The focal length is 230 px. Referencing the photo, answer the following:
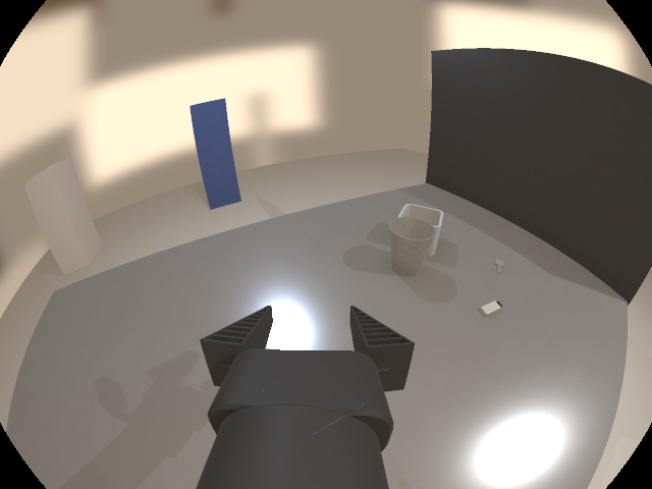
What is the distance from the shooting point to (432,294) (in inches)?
15.35

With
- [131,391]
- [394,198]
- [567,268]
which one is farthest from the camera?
[394,198]

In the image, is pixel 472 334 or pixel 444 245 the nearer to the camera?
pixel 472 334

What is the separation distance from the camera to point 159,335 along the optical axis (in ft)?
1.048

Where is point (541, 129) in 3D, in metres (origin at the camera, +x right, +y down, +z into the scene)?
(0.640, -0.341, 0.411)

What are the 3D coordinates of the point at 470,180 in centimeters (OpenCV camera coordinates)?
(54.3, -24.0, 73.1)

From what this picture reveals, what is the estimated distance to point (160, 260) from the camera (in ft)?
1.706

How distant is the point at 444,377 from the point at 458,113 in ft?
2.792

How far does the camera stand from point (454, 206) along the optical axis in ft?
2.372

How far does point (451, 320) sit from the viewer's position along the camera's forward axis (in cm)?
33.5

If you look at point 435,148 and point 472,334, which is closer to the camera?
point 472,334

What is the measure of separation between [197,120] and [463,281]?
282.3 cm

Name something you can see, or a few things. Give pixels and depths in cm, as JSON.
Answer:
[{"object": "key", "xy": [498, 264], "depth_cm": 43.8}, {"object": "plug", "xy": [490, 308], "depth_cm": 33.3}, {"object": "cup", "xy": [408, 249], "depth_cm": 39.3}]

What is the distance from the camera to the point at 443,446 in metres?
0.172

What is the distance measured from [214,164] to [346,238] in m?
2.499

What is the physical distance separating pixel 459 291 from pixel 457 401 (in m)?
0.222

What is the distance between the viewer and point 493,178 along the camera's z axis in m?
0.636

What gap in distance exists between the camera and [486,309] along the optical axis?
333 millimetres
